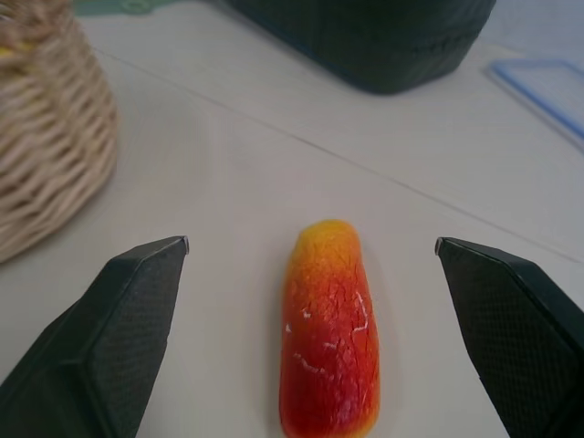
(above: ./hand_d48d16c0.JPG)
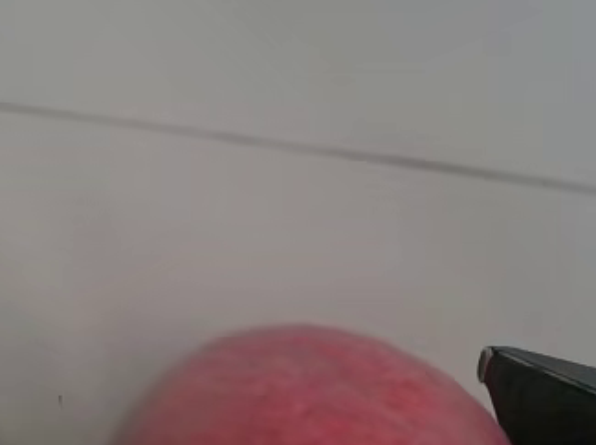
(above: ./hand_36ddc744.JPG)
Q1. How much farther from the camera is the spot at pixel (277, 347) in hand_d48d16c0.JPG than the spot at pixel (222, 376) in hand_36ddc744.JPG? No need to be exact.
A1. 4 inches.

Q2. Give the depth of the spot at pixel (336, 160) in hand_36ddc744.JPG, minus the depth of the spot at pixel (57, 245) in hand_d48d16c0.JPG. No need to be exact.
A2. -2 inches.

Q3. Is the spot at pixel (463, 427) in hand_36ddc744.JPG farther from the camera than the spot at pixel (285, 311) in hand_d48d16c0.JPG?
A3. No.

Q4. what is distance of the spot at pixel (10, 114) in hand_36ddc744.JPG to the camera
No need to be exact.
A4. About 6 inches.

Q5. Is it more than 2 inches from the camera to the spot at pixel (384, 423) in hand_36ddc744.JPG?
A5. Yes.

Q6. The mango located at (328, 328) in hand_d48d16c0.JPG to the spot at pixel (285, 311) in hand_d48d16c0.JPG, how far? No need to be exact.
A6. About 1 inch.

